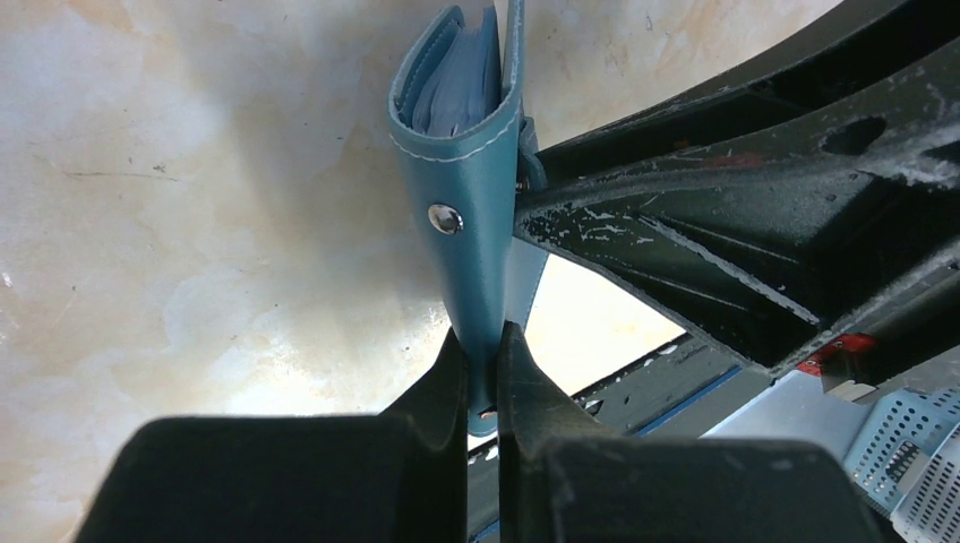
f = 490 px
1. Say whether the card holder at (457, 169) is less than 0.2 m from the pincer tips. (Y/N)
Y
